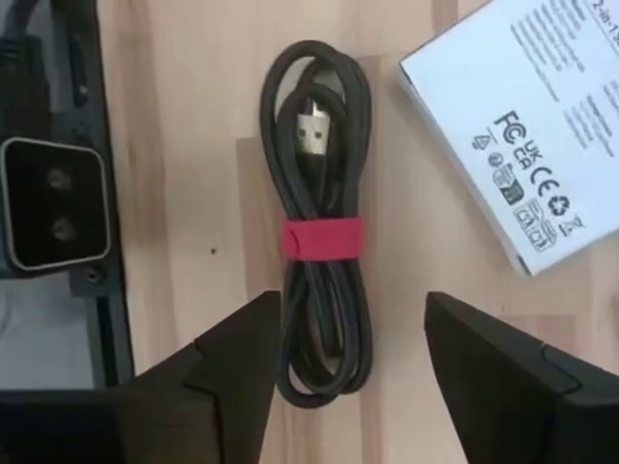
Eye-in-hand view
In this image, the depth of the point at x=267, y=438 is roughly 17.4 cm.
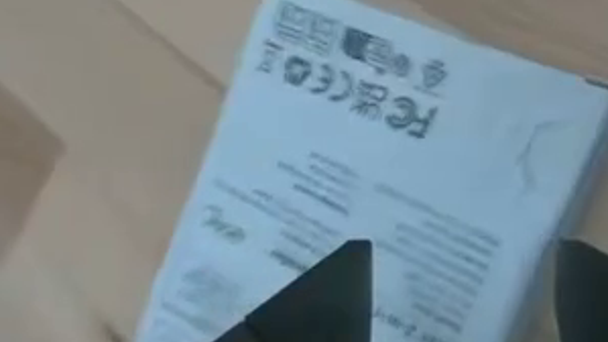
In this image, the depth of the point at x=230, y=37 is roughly 18.0 cm.
